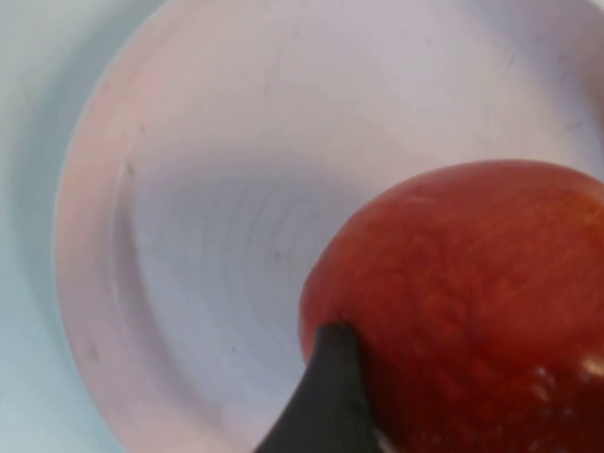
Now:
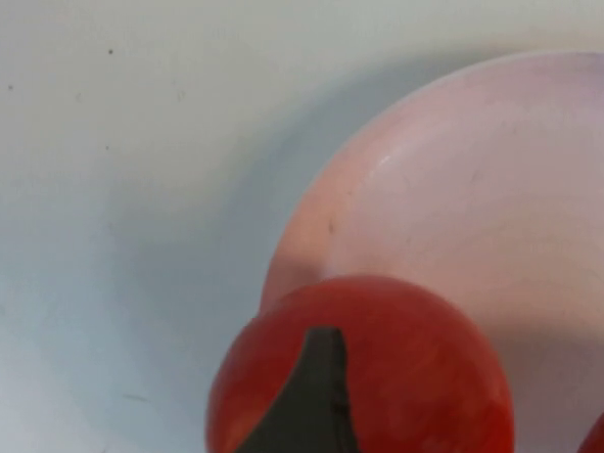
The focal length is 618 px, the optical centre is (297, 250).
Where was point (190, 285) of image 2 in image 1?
[19, 261]
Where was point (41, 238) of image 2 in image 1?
out of view
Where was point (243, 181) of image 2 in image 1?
[48, 140]
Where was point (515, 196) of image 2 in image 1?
[326, 109]
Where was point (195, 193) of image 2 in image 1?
[2, 162]
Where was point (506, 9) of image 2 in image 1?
out of view
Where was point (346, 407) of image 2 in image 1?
on the gripper
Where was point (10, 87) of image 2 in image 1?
out of view
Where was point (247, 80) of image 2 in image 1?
[27, 28]
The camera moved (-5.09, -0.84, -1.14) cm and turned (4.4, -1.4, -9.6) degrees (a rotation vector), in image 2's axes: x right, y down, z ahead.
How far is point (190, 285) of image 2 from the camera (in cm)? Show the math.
In image 1: (19, 261)
Lens distortion: small
With the camera's turn undone = (19, 261) rotated by (-4.4, 1.4, 9.6) degrees = (35, 263)
Disparity in x = 35 - 190 = -155 px
Pixels from centre = 35 - 297 = -262 px
Depth = (focal length * move right - pixels from centre * move ahead) / disparity = (618 * (-5.09) - (-262) * (-1.14)) / (-155) = (-3145.62 - 298.68) / (-155) = -3444.3 / (-155) = 22.2 cm
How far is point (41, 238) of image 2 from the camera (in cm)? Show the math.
In image 1: out of view, so can't triangulate
Estimated depth ≈ 23.6 cm
